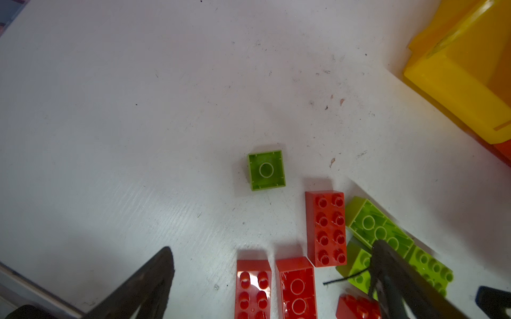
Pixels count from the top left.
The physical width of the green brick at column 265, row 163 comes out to 3.2cm.
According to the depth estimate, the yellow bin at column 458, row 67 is 16.6cm from the camera.
